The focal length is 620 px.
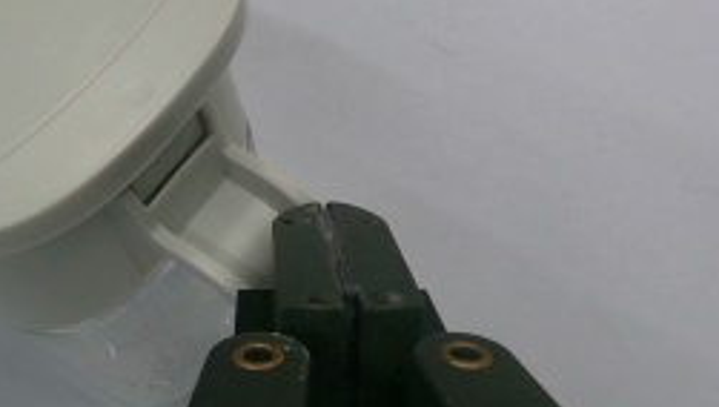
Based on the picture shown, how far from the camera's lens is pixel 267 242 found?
0.111m

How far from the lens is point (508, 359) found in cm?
7.5

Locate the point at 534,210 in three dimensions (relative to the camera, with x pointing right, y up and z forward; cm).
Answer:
(5.3, -0.2, 20.1)

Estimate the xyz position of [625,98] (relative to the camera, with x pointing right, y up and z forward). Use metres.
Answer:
(0.087, 0.035, 0.222)

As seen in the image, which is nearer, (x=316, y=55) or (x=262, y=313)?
(x=262, y=313)

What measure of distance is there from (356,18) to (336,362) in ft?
0.639

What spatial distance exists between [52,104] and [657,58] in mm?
205

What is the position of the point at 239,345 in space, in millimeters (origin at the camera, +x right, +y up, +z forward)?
(-15, -17, 74)

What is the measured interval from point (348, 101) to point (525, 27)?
0.073 meters

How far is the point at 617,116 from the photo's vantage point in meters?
0.219

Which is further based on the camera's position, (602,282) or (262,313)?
(602,282)

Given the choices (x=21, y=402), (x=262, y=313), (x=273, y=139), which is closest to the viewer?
(x=262, y=313)

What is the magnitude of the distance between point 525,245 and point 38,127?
144 mm

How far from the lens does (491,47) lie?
0.783ft

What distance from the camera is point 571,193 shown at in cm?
20.4

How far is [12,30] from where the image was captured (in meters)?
0.104

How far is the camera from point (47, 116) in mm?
95

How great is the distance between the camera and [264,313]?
88 mm

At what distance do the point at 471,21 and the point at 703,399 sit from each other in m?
0.148

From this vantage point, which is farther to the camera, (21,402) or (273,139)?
(273,139)

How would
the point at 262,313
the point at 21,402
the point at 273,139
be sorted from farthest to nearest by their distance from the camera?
the point at 273,139 → the point at 21,402 → the point at 262,313

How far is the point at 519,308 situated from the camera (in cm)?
18.4

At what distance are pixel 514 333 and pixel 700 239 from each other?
6.2 centimetres
